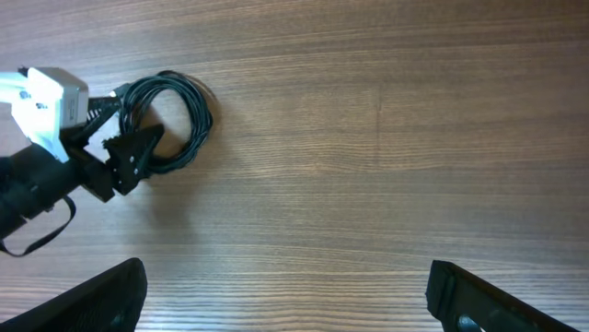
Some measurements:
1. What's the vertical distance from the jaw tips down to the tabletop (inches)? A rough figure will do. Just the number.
11
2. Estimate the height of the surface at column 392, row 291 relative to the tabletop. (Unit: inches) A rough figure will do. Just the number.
0
